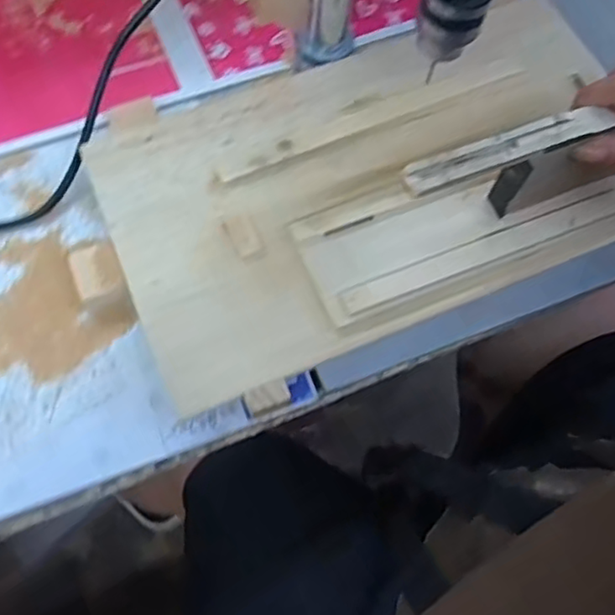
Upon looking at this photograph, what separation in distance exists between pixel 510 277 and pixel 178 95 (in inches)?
11.37

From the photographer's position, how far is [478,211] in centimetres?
44.0

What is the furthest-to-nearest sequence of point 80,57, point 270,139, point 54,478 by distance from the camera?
point 80,57, point 270,139, point 54,478

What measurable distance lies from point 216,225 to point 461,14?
0.20m

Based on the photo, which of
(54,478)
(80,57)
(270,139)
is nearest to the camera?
(54,478)

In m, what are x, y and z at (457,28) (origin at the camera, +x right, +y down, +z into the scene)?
(0.073, -0.136, 0.313)

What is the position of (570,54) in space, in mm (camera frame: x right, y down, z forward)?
(200, -193, 497)

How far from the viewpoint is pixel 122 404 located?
418mm

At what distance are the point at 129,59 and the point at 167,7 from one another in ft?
0.21

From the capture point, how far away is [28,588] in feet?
3.12

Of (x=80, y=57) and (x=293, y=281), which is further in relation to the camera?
(x=80, y=57)

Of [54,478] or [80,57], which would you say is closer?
[54,478]

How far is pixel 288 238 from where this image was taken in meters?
0.42

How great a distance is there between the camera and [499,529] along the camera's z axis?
39.6 centimetres

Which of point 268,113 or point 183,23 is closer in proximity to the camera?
point 268,113

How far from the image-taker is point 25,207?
18.12 inches

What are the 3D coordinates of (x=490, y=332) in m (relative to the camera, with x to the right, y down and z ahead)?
(0.131, 0.017, 0.480)

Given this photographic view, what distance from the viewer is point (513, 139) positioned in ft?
1.21

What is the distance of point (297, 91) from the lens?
0.47 m

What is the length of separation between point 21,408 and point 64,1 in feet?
1.15

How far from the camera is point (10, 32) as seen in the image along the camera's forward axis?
0.52 metres

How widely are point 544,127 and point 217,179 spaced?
0.685 ft
